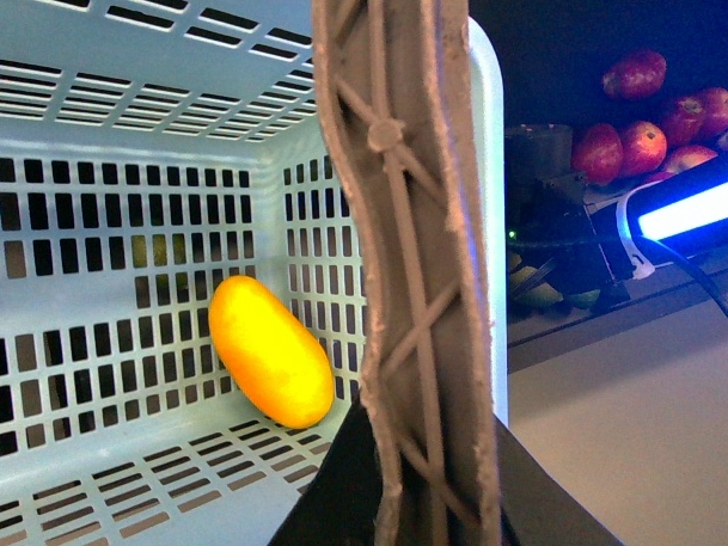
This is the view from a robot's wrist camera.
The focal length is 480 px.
Is pixel (169, 73) set back farther from the camera than pixel (233, 335)? Answer in JSON.
=> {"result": false}
Determine whether the blue-lit strip located at (693, 203) is positioned at a distance of less than 18 centimetres from the camera. Answer in JSON.
=> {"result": false}
Could you tell me how far apart the blue-lit strip located at (693, 203) and pixel (233, 335) really are? [centimeters] Answer in JSON.
=> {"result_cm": 35.5}
